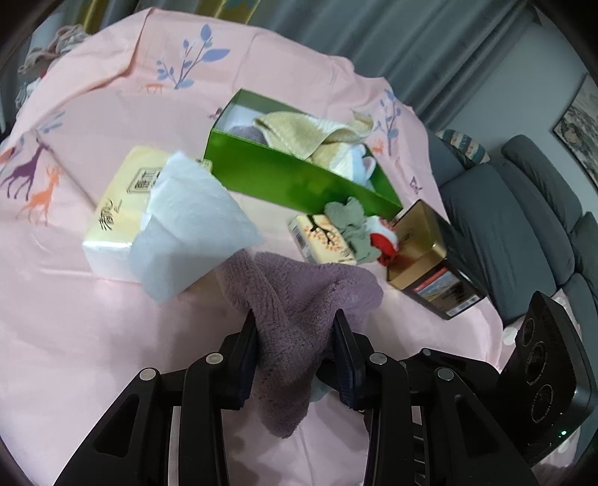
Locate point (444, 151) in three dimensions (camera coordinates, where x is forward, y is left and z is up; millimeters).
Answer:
(846, -697, 494)

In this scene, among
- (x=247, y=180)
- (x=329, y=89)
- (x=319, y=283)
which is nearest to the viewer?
(x=319, y=283)

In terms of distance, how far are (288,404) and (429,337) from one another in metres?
0.273

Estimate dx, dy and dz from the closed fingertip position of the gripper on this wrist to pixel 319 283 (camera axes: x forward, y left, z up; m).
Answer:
(0.010, -0.014, 0.018)

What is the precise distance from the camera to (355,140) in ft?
0.992

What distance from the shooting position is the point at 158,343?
135 millimetres

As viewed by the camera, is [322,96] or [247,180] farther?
[322,96]

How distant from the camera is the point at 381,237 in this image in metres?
0.285

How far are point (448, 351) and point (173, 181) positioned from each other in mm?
414

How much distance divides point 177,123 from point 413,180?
0.647 metres

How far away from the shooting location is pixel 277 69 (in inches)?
16.78

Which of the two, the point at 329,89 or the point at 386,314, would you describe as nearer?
the point at 386,314

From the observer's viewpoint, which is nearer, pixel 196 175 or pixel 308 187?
pixel 196 175

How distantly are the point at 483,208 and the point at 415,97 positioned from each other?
78.1 centimetres

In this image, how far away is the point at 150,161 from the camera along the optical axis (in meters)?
0.160

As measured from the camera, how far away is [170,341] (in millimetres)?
141

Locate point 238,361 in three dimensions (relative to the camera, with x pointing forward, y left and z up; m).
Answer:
(0.076, 0.021, -0.039)

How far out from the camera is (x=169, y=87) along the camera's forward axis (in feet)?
1.102

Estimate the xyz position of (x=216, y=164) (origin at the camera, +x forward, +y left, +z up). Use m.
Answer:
(0.228, 0.088, 0.100)

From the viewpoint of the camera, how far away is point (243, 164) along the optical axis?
0.760ft

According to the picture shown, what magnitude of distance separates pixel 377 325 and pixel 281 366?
0.183m

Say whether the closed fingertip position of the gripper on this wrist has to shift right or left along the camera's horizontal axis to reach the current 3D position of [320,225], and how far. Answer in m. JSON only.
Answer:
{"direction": "right", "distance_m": 0.027}

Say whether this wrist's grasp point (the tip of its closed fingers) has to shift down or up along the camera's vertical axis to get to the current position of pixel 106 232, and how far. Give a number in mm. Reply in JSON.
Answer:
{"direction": "up", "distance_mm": 50}

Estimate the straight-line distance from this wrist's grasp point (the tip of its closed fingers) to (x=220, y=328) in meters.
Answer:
0.073

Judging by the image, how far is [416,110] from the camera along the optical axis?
3.442 feet

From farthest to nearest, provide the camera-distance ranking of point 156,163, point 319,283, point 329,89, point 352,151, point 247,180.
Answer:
point 329,89, point 352,151, point 247,180, point 156,163, point 319,283

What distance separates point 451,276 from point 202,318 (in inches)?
11.49
